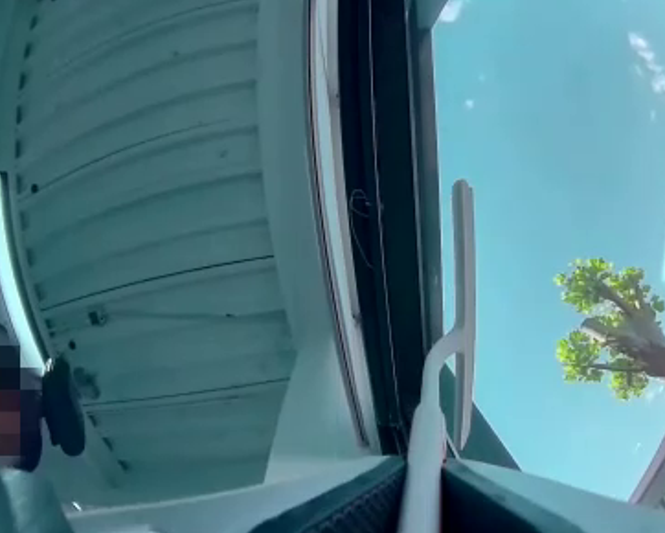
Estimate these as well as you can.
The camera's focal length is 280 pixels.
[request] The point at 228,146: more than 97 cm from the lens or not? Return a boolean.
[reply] true
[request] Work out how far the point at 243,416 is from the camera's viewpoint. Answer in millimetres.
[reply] It's roughly 1618 mm from the lens.
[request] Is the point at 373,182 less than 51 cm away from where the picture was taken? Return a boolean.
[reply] true
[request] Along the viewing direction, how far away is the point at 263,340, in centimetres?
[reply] Depth: 154.1 cm.
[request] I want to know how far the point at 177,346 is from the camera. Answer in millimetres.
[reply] Around 1570 mm.
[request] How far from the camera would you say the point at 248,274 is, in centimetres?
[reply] It's about 149.0 cm away.
